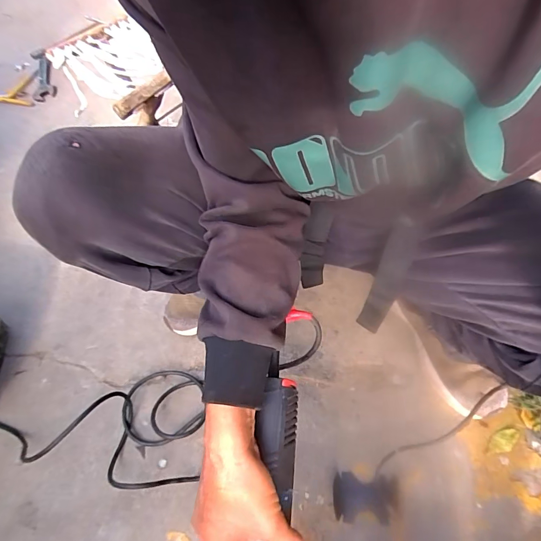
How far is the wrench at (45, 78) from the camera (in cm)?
122.7
